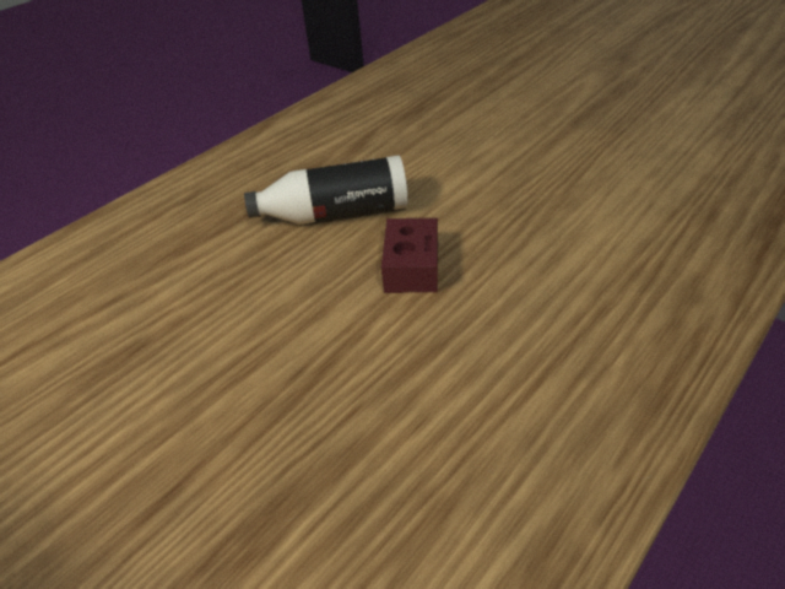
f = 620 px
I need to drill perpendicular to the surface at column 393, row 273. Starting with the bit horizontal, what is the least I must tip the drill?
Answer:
2°.
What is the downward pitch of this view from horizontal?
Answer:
42°.
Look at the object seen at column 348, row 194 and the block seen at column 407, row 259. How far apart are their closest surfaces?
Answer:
0.043 meters.
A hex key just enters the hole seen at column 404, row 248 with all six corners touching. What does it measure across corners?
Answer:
0.023 meters.
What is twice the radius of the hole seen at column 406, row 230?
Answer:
0.016 meters.
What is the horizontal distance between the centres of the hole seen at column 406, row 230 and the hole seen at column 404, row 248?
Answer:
0.029 meters.
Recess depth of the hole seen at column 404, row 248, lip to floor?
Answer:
0.011 meters.
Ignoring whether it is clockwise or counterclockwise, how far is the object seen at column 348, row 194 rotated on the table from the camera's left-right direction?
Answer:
10°.
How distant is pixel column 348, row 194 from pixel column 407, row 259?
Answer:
0.128 meters.
